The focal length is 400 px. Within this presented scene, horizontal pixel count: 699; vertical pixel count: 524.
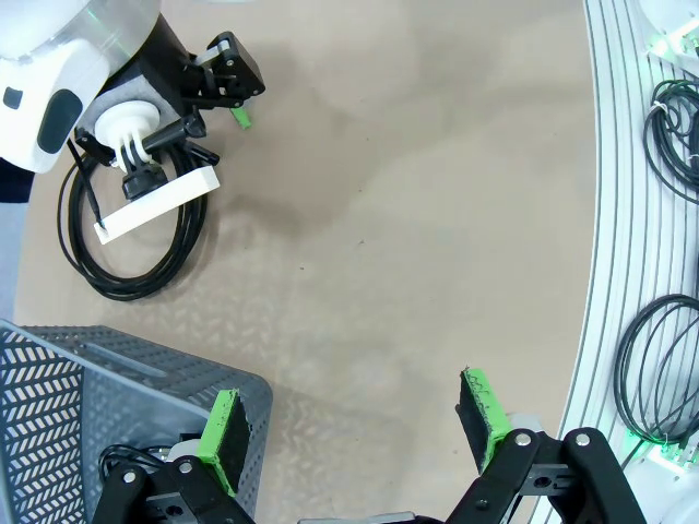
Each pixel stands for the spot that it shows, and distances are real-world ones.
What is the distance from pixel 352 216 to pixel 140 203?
0.174 m

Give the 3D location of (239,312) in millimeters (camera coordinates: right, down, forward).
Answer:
(-86, 35, 322)

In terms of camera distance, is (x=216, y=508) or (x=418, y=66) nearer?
(x=216, y=508)

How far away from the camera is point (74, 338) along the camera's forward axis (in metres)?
0.243

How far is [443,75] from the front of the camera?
1.095 ft

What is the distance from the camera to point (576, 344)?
317 millimetres

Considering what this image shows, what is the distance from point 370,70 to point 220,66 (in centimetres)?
14.9

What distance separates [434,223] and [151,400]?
29.7 cm

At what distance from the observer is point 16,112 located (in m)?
0.126

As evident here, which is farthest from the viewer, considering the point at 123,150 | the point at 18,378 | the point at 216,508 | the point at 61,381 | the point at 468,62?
the point at 468,62

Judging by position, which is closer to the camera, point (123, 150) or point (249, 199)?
point (123, 150)

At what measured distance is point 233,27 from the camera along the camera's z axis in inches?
13.29

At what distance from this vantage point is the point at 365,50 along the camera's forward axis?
33.5 centimetres

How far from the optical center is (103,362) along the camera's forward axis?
21.0 centimetres

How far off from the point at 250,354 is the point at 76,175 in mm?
248

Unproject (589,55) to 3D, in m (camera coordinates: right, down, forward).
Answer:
(0.277, -0.242, 0.337)

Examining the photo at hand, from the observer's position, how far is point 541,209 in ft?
1.069

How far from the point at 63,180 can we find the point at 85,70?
9.79 inches

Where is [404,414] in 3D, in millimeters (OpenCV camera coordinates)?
(52, 121, 316)

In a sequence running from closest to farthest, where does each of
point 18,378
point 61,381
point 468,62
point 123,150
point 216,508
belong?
1. point 216,508
2. point 123,150
3. point 18,378
4. point 61,381
5. point 468,62

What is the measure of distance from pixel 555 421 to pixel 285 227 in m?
0.302

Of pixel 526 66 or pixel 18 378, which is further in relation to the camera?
pixel 526 66

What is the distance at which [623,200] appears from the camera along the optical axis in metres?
0.467
